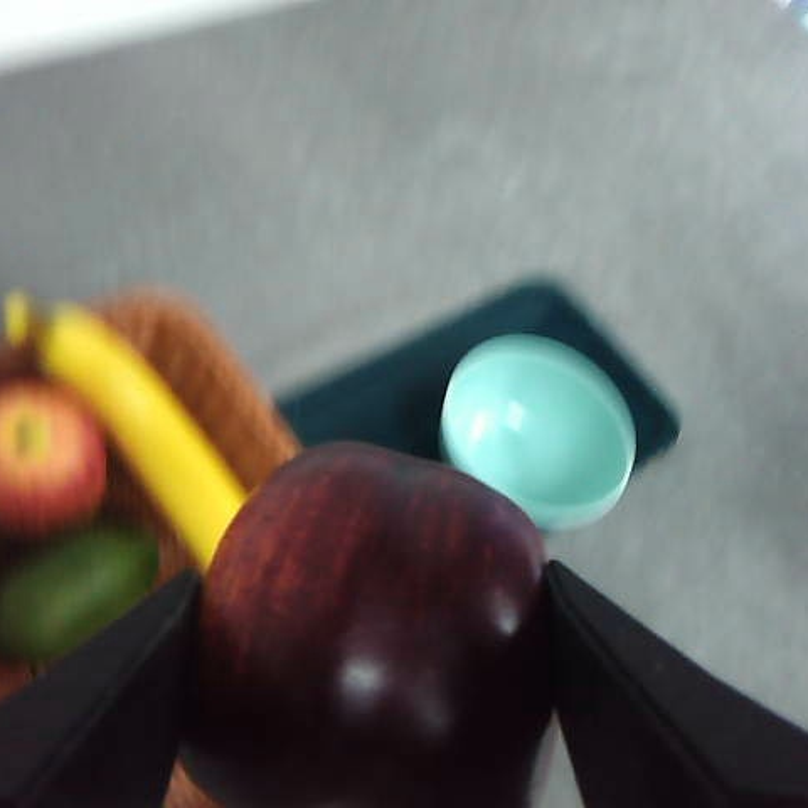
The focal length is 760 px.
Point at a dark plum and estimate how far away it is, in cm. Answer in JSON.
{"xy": [369, 632], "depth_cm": 9.4}
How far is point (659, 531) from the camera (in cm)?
51.2
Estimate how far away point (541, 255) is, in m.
0.601
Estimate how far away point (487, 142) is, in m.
0.646
